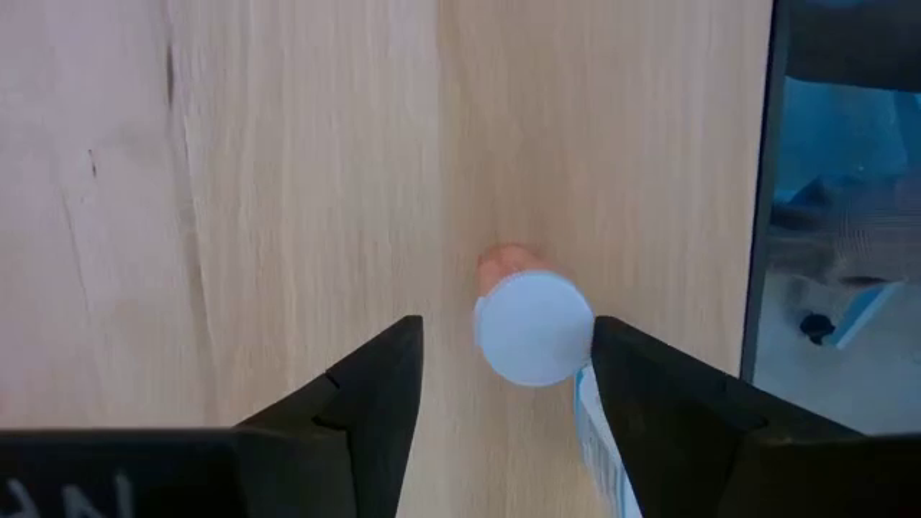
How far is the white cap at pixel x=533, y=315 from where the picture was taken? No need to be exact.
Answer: About 0.11 m.
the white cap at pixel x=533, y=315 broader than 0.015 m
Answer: Yes.
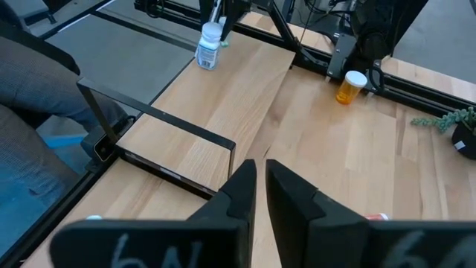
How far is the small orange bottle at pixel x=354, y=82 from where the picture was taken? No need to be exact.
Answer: About 0.51 m.
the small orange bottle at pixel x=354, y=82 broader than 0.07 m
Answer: No.
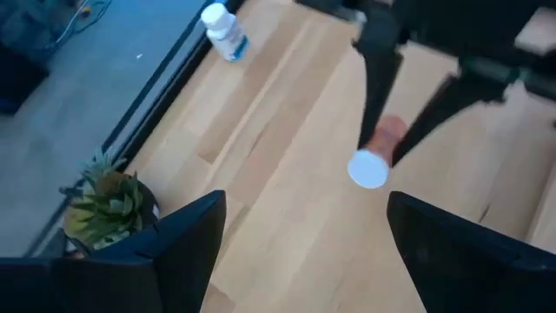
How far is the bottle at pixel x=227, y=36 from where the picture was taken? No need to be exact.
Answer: About 0.44 m.
